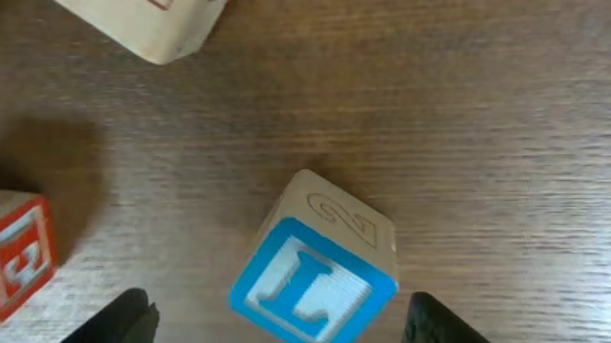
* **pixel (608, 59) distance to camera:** 4.7 inches.
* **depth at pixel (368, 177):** 5.4 inches.
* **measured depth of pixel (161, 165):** 5.7 inches.
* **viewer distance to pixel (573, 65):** 4.8 inches.
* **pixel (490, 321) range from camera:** 5.9 inches.
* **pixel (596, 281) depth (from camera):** 5.5 inches.
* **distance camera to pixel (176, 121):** 5.5 inches.
